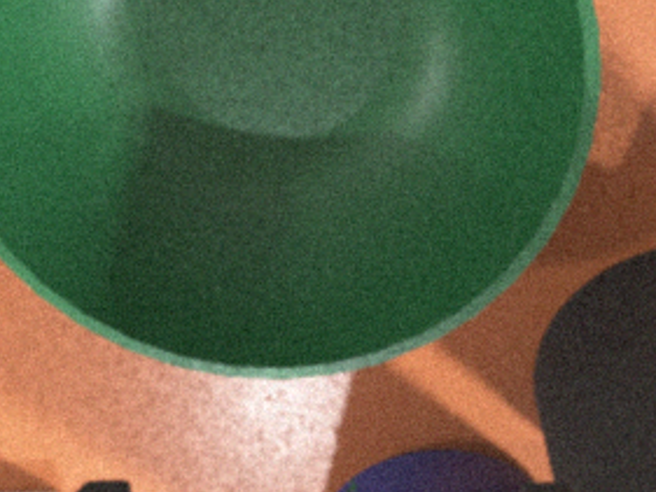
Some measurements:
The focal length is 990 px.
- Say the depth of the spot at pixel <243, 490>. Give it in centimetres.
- 30.0 cm, roughly.
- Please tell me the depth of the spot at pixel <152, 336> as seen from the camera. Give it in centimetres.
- It's 22.1 cm away.
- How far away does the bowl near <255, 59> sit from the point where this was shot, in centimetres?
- Depth: 23.1 cm.
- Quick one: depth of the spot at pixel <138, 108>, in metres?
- Approximately 0.235 m.
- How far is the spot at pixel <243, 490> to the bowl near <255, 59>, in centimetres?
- Just about 13.6 cm.
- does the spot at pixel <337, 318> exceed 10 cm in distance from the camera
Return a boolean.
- true
